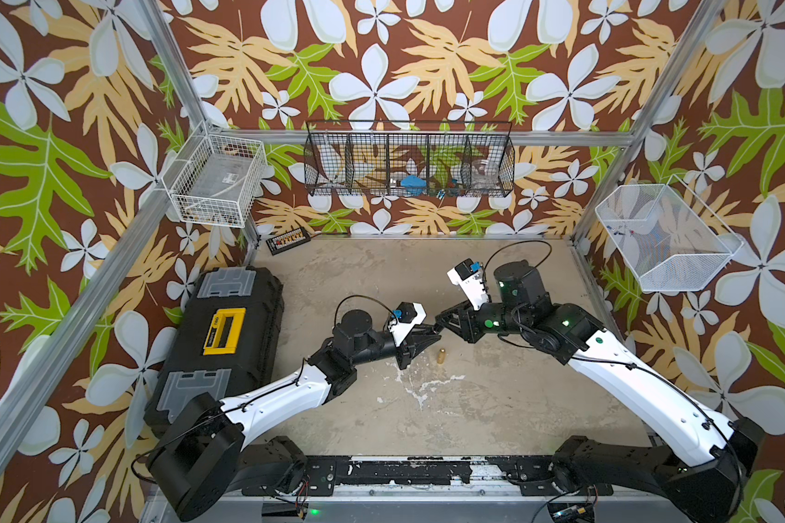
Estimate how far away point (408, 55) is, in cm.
79.9
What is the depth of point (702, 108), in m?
0.75
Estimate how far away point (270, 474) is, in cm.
59.7
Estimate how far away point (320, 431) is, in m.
0.82
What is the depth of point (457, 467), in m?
0.78
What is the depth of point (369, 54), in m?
0.80
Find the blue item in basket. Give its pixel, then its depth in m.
(414, 185), 0.956 m
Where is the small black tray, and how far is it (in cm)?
(285, 240), 119.2 cm
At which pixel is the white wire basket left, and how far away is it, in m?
(216, 183), 0.869 m
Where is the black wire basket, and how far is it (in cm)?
(365, 159), 102.7 cm
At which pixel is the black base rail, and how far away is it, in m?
(528, 476), 0.757 m
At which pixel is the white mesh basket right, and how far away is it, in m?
(673, 242), 0.825 m
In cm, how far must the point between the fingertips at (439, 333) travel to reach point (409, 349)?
9.6
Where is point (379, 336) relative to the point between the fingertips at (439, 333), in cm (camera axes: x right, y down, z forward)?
-12.5, -0.2, -5.2
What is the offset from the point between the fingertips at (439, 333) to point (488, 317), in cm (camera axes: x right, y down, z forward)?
7.4, -5.0, -12.2
